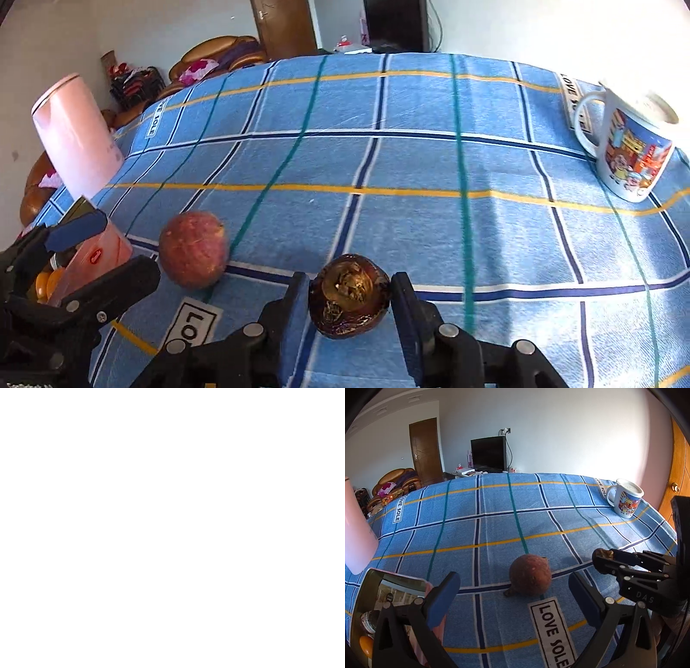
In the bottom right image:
Looking at this photo, what's the depth of the dark fruit at pixel (600, 555) in mm?

153 millimetres

Can I get the width of the reddish-brown apple at pixel (530, 575) in mm?

46 millimetres

